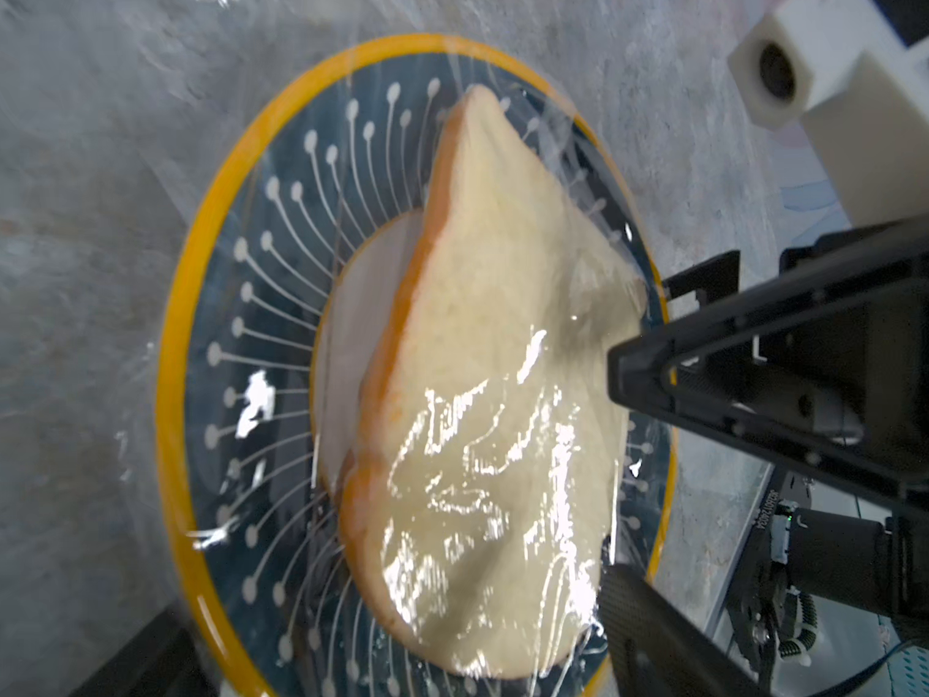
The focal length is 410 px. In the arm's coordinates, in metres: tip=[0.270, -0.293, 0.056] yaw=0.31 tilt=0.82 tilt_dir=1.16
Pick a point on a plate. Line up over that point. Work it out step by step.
Plate: pixel (327, 167)
Going straight down, the gripper lands at: (419, 576)
Error right in the picture ≈ -0.019 m
Error up in the picture ≈ 0.096 m
Picture right, in the arm's axes = (cos(yaw), sin(yaw)) = (cos(0.31), sin(0.31)) = (0.952, 0.305)
Picture up, in the arm's axes = (-sin(yaw), cos(yaw)) = (-0.305, 0.952)
Move = error right · picture right + error up · picture up = -0.019 · (0.952, 0.305) + 0.096 · (-0.305, 0.952) = (-0.047, 0.086) m
New position = tip + move = (0.270, -0.293) + (-0.047, 0.086) = (0.223, -0.207) m
Length of the move = √((-0.047)² + 0.086²) = 0.098 m
Lined up before the move (within 0.02 m)? 0.098 ≥ 0.02, so no
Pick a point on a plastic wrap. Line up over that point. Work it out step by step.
Plastic wrap: pixel (388, 90)
Going straight down, the gripper lands at: (419, 576)
Error right in the picture ≈ -0.002 m
Error up in the picture ≈ 0.122 m
Picture right, in the arm's axes = (cos(yaw), sin(yaw)) = (cos(0.31), sin(0.31)) = (0.952, 0.305)
Picture up, in the arm's axes = (-sin(yaw), cos(yaw)) = (-0.305, 0.952)
Move = error right · picture right + error up · picture up = -0.002 · (0.952, 0.305) + 0.122 · (-0.305, 0.952) = (-0.039, 0.116) m
New position = tip + move = (0.270, -0.293) + (-0.039, 0.116) = (0.231, -0.177) m
Length of the move = √((-0.039)² + 0.116²) = 0.122 m
Lined up before the move (within 0.02 m)? 0.122 ≥ 0.02, so no
